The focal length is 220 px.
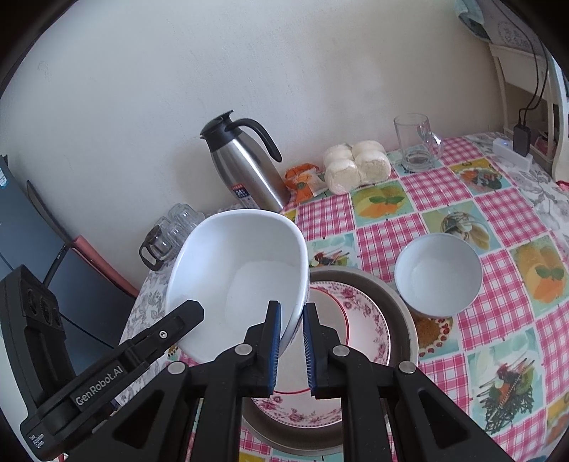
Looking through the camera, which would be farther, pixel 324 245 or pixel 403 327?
pixel 324 245

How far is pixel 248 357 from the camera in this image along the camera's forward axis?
2.92 inches

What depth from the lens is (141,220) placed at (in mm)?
846

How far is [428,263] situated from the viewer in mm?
246

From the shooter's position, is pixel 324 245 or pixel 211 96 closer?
pixel 324 245

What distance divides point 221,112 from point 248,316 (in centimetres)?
56.9

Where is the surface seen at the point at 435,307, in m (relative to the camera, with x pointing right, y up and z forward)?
(0.173, -0.067, 0.209)

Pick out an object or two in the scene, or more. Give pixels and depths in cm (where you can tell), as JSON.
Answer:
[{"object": "desk", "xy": [497, 220]}, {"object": "small bowl", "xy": [437, 274], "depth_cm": 23.4}, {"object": "grey dish", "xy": [401, 313], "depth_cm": 20.0}]

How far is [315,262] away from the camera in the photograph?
0.380m

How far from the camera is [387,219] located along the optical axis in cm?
36.2

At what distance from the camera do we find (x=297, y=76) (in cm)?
41.3

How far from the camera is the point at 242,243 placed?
178 millimetres

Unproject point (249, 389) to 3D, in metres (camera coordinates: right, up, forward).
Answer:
(-0.014, -0.049, 0.065)

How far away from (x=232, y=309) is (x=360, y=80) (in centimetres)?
56.6

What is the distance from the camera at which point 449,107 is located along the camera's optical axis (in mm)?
379

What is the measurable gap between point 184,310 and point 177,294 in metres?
0.024

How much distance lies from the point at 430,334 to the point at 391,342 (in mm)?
74
